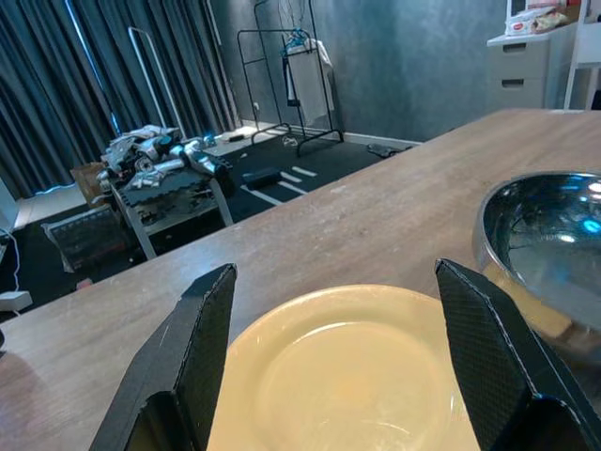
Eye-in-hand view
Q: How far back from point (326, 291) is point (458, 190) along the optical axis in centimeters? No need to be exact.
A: Depth difference is 18 cm.
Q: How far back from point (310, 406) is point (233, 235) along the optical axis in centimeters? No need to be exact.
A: Depth difference is 30 cm.
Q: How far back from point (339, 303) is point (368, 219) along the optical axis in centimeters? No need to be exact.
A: Depth difference is 17 cm.
